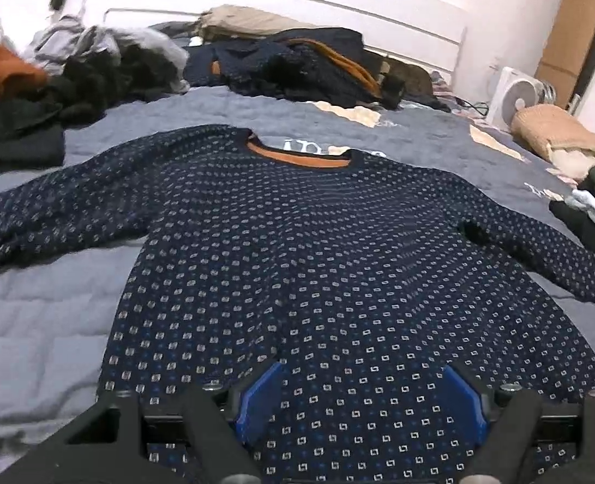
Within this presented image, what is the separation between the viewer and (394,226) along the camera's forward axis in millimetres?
470

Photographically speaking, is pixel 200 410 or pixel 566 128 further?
pixel 566 128

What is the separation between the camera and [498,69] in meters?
1.97

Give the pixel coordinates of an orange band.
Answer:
(299, 159)

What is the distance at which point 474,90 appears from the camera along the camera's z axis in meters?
2.02

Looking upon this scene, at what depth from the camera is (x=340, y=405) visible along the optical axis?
0.23 meters

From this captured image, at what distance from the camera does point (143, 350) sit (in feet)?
0.77

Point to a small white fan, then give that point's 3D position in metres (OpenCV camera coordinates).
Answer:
(515, 100), at (1.065, -0.738, 1.756)

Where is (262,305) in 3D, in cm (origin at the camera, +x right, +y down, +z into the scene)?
(-2.6, 4.6, 29.7)

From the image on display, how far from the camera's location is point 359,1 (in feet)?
5.50

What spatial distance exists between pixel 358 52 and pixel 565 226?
0.81m

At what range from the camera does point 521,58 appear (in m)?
1.92

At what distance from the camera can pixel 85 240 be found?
0.32 meters

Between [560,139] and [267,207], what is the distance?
1605 mm

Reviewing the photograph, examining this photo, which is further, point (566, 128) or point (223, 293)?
point (566, 128)

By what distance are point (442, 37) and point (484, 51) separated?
299 mm

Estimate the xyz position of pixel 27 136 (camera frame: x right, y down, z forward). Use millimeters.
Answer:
(-353, -139, 427)

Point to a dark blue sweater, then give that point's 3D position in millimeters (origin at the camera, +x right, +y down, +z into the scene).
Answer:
(329,258), at (29, 15, 370)

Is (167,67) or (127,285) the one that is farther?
(167,67)

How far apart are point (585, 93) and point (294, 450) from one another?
7.435 ft

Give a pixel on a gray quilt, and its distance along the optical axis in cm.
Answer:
(24, 324), 23.9 cm
